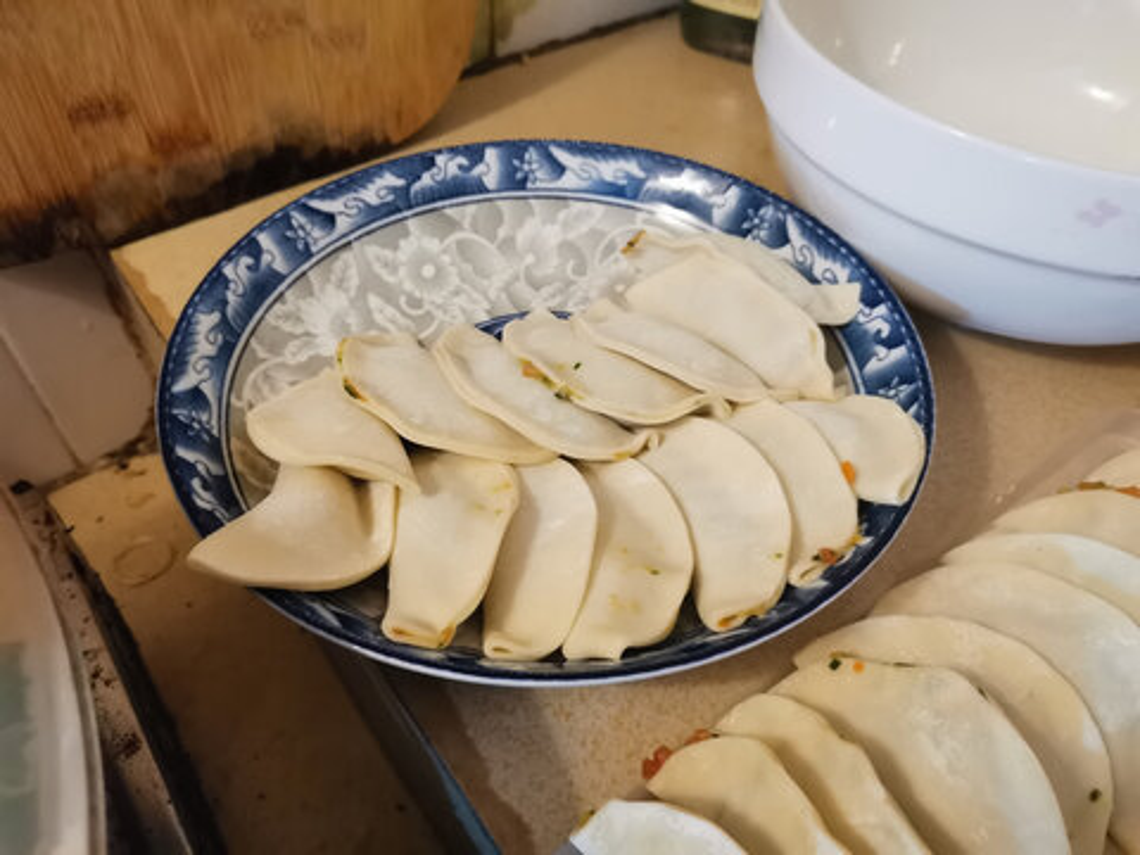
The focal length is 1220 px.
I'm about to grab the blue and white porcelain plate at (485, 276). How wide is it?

27.5 centimetres

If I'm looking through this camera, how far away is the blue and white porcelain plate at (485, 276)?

47.3 centimetres

